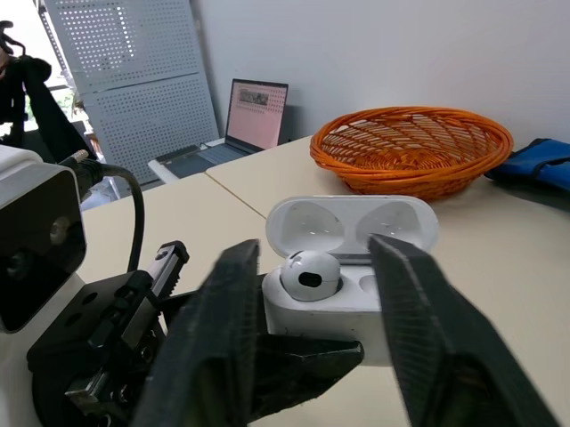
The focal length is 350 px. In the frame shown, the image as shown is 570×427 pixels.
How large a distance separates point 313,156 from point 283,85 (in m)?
0.489

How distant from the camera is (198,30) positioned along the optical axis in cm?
134.2

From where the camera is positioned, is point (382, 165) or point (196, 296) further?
point (382, 165)

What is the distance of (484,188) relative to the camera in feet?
1.697

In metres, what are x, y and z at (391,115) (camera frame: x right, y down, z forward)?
(0.193, -0.182, 0.642)

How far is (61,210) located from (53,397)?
0.060 meters

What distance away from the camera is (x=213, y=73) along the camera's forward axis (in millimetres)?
1362

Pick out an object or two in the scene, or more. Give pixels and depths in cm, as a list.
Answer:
- seated earbud (309, 275): 10.7 cm
- open-lidded case (329, 315): 10.4 cm

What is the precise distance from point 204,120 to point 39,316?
1433 mm

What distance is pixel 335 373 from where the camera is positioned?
10.5 centimetres

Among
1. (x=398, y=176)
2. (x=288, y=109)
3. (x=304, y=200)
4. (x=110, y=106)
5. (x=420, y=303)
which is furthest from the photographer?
(x=110, y=106)

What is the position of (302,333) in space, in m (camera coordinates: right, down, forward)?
(0.005, 0.038, 0.109)

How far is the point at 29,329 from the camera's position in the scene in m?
0.116

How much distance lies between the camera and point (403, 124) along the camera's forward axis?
2.091 ft

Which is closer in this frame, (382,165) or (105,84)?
(382,165)

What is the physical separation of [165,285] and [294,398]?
0.085 meters

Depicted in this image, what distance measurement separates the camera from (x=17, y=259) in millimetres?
104

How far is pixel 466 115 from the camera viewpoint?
0.568 meters
